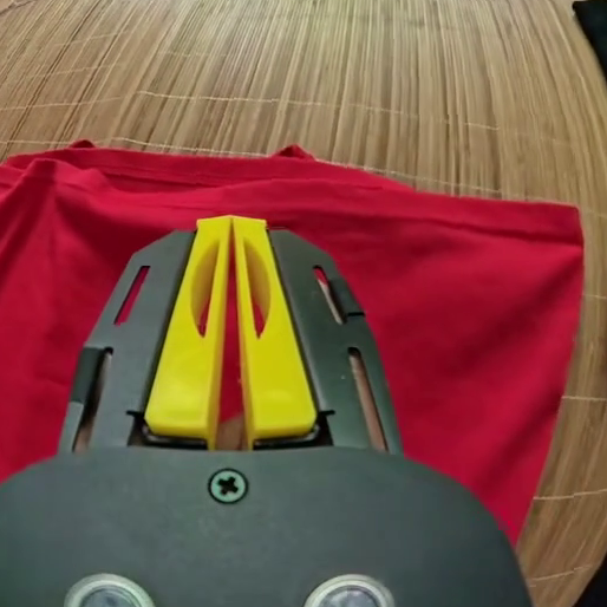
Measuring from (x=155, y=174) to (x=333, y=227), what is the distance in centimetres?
15.9

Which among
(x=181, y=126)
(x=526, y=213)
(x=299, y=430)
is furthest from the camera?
(x=181, y=126)

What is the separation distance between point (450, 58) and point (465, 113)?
0.216 ft

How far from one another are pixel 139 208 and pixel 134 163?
0.179 ft

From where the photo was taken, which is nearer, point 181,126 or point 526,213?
point 526,213

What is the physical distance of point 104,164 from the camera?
24.7cm

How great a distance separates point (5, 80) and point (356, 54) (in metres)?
0.573

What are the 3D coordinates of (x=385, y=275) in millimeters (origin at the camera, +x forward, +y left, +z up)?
(219, -55, 17)

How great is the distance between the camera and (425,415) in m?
0.206

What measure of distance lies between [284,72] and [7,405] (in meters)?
0.420

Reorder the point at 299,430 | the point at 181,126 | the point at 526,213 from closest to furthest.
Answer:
the point at 299,430
the point at 526,213
the point at 181,126

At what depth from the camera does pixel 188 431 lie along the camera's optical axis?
0.063 m

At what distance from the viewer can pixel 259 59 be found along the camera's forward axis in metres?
0.257

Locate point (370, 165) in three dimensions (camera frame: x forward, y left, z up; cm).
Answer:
(24.0, -5.5, 10.4)

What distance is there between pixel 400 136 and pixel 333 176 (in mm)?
71

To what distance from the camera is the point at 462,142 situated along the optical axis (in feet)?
0.757

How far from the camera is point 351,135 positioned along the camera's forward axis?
24.3cm

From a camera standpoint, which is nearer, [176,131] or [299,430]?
[299,430]

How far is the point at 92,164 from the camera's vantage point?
0.813 feet

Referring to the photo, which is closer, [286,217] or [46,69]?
[286,217]

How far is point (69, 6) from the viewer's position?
1.021 ft

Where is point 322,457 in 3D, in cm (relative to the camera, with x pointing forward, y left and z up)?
(5.7, -0.4, -2.7)

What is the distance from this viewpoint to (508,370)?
201mm
